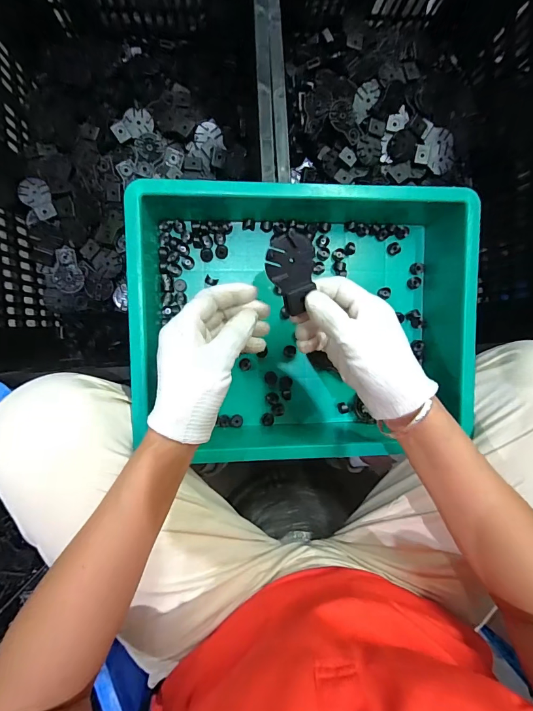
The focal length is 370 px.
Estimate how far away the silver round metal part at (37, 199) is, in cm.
51.3
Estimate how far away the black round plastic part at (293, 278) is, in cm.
29.6
